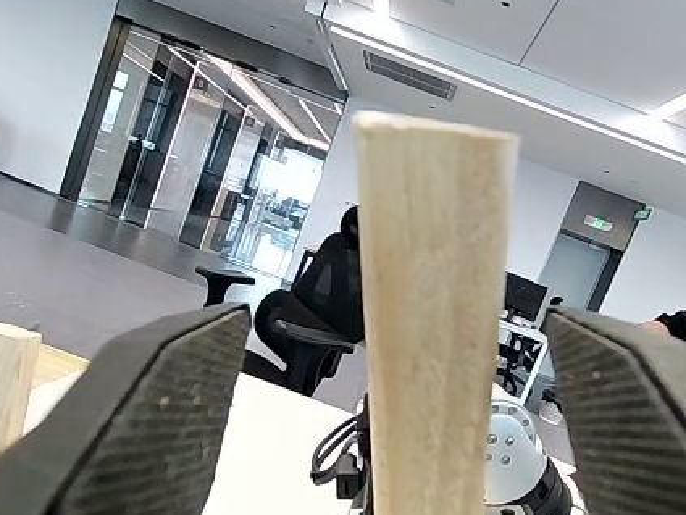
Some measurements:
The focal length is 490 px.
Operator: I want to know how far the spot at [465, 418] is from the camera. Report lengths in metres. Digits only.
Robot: 0.076
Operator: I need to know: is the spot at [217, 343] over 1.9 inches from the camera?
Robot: Yep.
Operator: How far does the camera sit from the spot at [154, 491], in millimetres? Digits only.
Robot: 64
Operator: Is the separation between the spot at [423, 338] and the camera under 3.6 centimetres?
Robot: Nope.
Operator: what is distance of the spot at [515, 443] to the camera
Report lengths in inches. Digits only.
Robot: 11.5
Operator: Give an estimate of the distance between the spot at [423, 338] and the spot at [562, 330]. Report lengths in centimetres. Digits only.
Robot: 3.3
